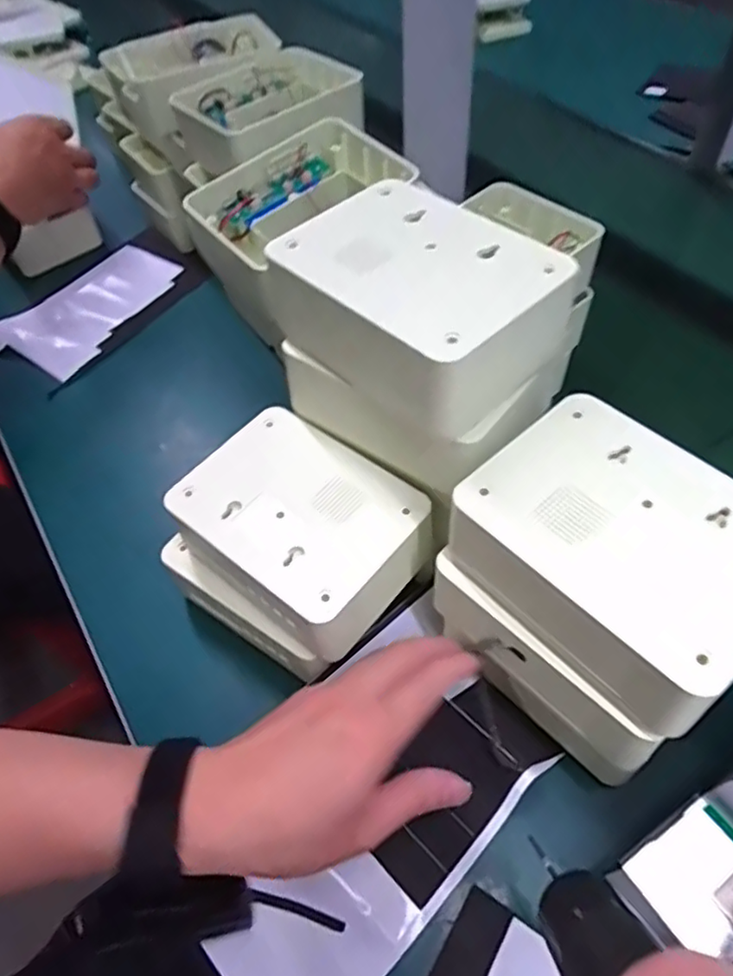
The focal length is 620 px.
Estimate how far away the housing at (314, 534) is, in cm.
38.7
